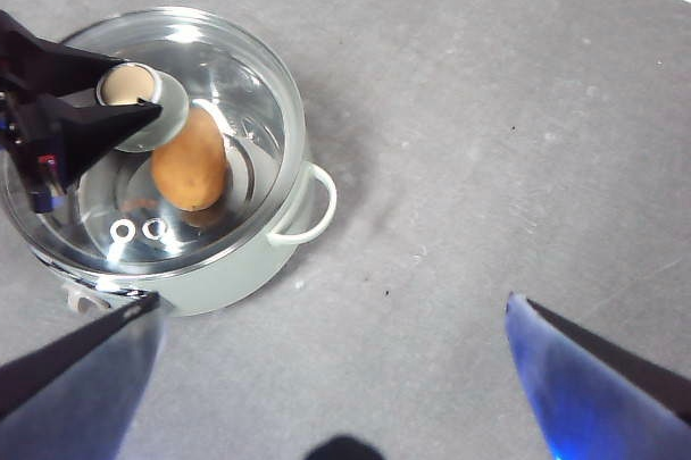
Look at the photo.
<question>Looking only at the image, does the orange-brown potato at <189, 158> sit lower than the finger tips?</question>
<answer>No.</answer>
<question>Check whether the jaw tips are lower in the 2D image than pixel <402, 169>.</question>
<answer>Yes.</answer>
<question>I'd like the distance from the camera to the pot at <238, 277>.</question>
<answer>Approx. 42.1 cm.</answer>
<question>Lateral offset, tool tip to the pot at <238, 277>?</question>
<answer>8.0 cm to the left.</answer>
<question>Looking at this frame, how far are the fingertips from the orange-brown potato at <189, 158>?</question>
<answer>Approx. 33.3 cm.</answer>
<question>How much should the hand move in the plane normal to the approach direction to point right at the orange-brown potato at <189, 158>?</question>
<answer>12.4 cm to the left / 4.7 cm down.</answer>
